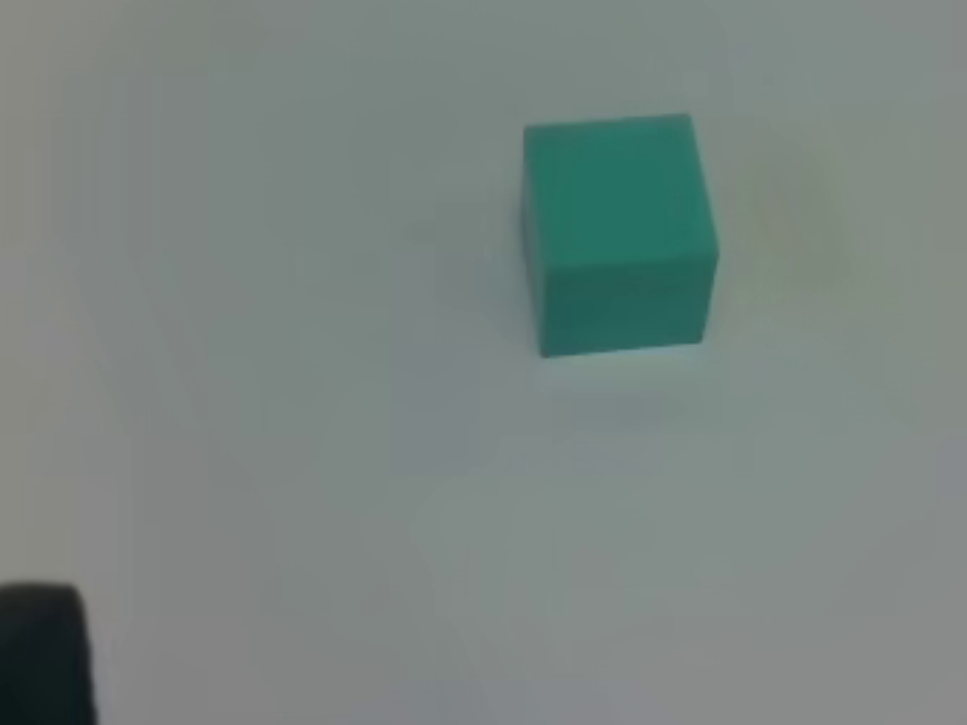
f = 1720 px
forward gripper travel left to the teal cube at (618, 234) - 0.251 metres
